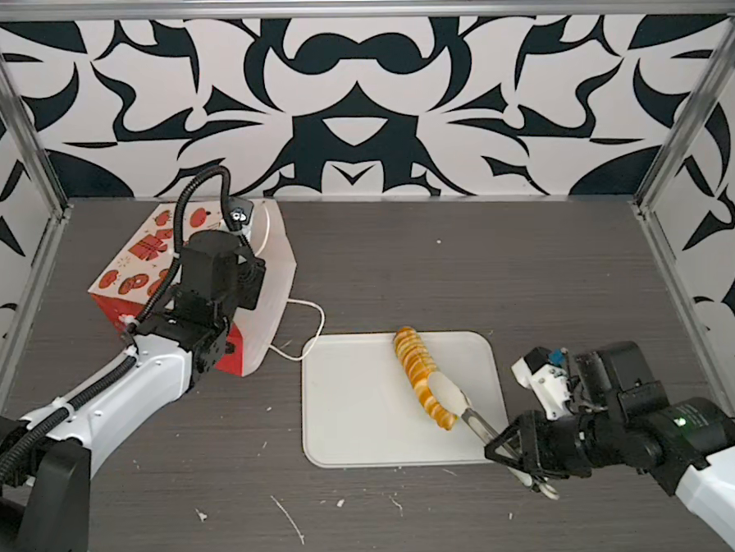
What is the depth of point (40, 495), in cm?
44.0
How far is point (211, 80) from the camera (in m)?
1.08
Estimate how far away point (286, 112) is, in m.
1.12
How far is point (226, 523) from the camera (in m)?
0.85
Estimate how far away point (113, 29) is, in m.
1.00
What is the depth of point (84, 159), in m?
1.21
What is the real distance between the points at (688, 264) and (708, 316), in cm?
12.6
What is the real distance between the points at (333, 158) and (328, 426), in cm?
52.2
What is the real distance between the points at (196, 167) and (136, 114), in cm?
14.6
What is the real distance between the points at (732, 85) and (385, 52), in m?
0.58
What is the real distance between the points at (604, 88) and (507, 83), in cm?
17.2
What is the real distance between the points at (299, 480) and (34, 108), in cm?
80.1
